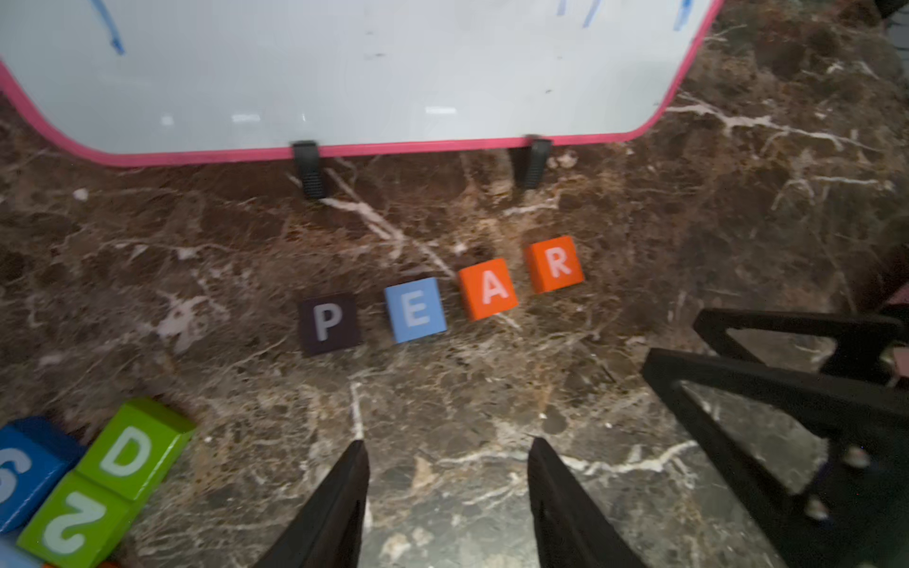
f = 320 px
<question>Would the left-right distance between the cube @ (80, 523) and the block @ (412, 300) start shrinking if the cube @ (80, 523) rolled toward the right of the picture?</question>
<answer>Yes</answer>
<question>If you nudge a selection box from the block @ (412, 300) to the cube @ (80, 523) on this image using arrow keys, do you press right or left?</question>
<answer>Left</answer>
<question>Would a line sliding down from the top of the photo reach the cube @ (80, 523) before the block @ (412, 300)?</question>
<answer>No</answer>
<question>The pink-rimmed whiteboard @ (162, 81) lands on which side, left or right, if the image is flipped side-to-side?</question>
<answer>Right</answer>
